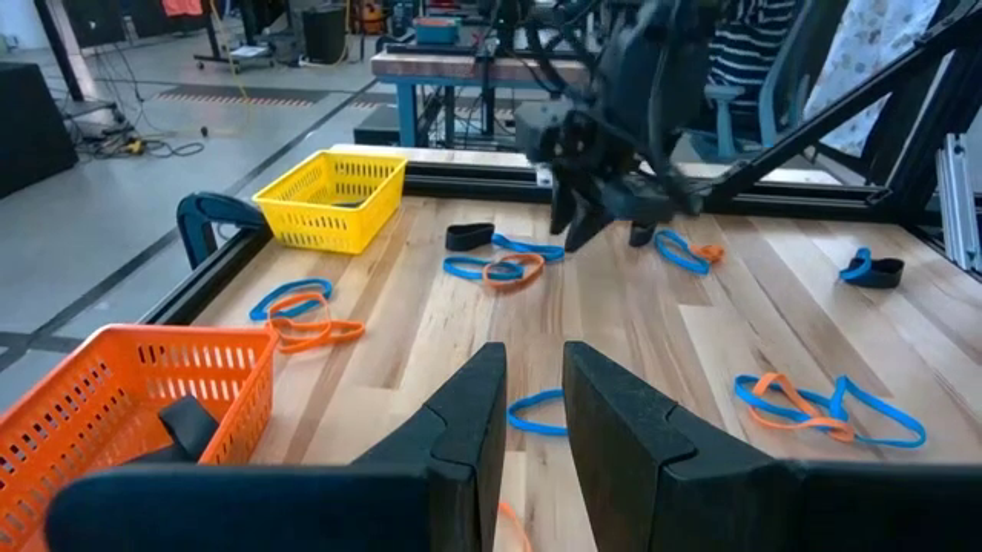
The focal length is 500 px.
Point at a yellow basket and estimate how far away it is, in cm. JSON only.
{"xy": [335, 178], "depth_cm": 60.1}
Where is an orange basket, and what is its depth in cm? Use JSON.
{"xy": [83, 423], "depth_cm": 28.4}
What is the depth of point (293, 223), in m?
0.483
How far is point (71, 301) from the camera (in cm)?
183.9
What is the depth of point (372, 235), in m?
0.519
